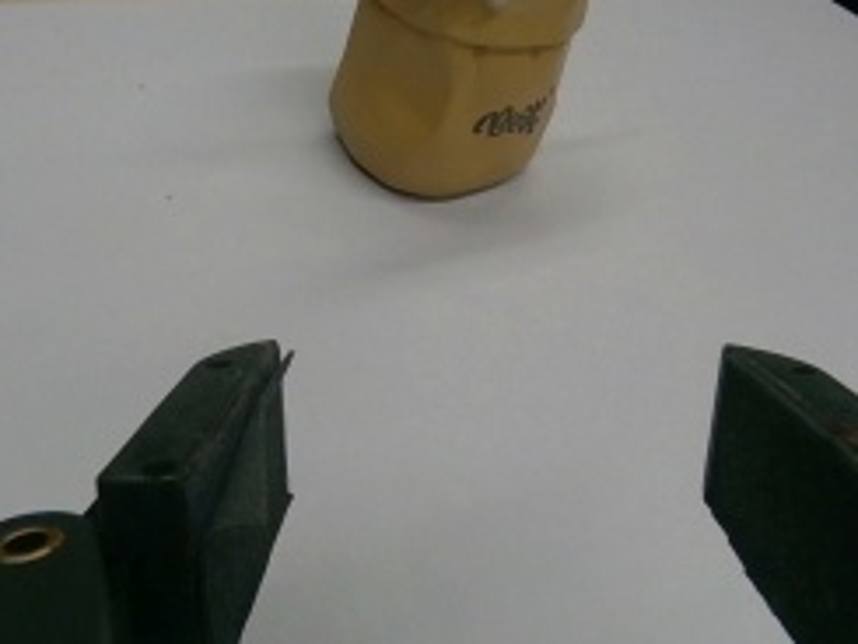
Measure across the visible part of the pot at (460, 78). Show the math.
Real size ≈ 7.6 cm
Opposite edges: (350, 32), (556, 89)
Size in pixels = √((556 - 350)² + (89 - 32)²) = 214 px
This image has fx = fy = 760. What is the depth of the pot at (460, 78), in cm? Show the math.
Depth = focal length × real size / size in pixels = 760 × 7.6 / 214 = 27.0 cm
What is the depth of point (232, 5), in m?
0.36
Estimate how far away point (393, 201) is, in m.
0.28
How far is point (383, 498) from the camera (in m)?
0.19
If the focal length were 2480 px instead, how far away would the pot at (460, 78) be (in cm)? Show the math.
Depth = focal length × real size / size in pixels = 2480 × 7.6 / 214 = 88.1 cm
